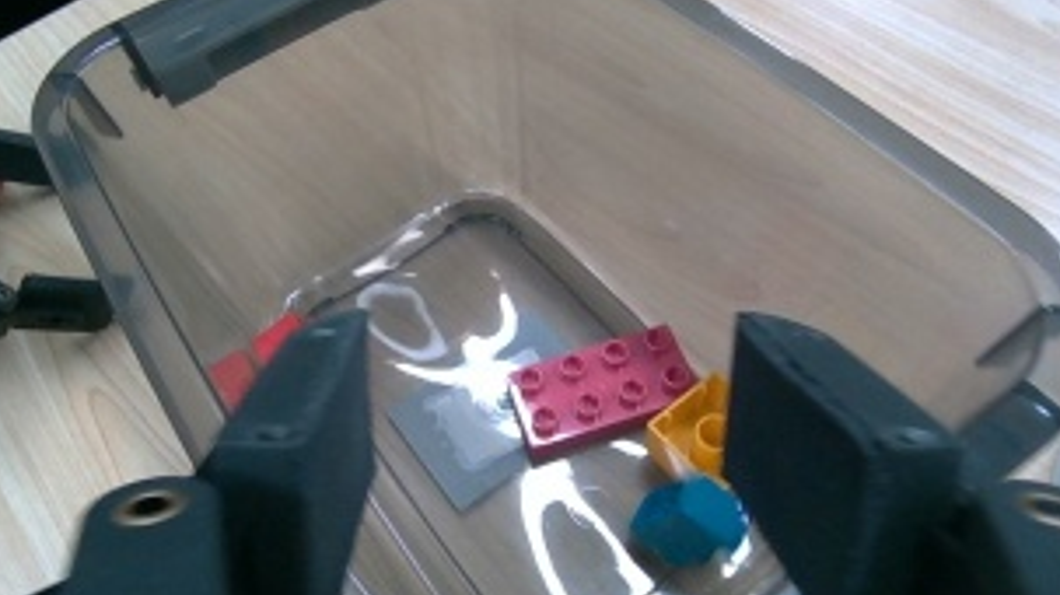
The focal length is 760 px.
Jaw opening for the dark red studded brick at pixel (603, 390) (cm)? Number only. 3.2
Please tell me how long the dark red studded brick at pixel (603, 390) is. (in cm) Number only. 6.2
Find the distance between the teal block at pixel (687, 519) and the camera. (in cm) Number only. 22.8
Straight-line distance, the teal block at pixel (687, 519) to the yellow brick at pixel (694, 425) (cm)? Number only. 3.6
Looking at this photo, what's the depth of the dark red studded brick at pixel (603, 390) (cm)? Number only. 26.8
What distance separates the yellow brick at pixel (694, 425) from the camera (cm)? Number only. 25.2
